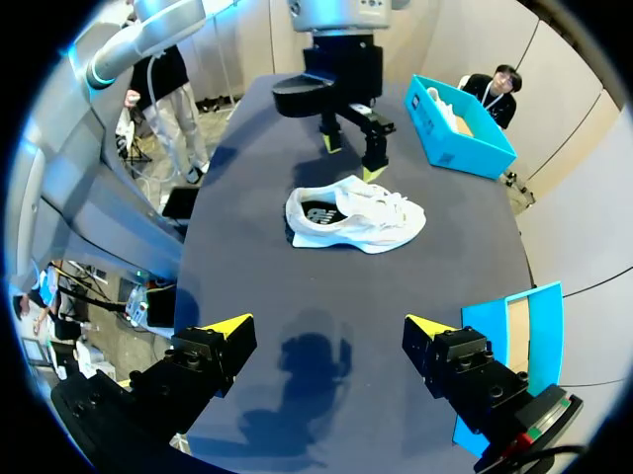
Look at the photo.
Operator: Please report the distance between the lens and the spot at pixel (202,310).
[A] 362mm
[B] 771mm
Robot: [A]
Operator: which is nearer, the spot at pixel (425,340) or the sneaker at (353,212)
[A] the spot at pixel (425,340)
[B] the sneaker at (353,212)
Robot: [A]
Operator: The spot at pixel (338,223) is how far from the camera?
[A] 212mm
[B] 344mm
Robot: [B]
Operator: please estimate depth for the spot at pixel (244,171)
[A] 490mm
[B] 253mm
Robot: [A]
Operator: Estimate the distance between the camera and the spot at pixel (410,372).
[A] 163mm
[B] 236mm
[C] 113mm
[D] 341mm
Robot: [D]
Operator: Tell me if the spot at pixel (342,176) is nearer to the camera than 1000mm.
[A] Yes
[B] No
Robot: [A]
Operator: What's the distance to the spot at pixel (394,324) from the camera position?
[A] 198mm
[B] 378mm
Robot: [B]
